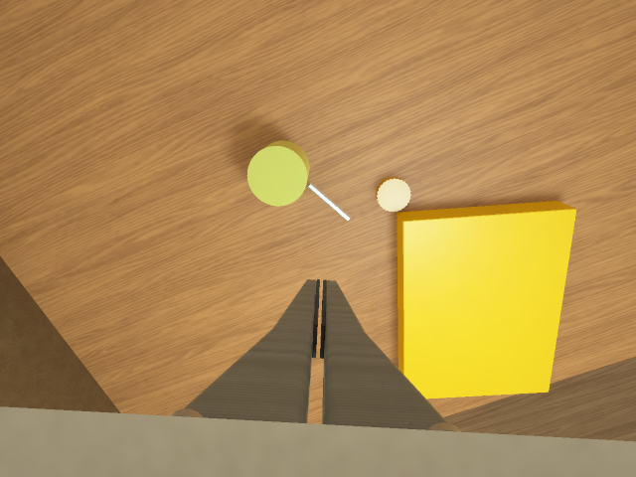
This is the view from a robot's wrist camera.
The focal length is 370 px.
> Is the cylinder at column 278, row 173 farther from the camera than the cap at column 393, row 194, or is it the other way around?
cap
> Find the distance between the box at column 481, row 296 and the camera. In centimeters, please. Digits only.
45.4
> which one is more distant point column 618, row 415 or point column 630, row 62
point column 618, row 415
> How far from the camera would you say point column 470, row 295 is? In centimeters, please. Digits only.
45.4
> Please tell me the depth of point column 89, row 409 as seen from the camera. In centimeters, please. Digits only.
66.1
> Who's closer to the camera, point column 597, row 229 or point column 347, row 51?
point column 347, row 51
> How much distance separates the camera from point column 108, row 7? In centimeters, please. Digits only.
39.1
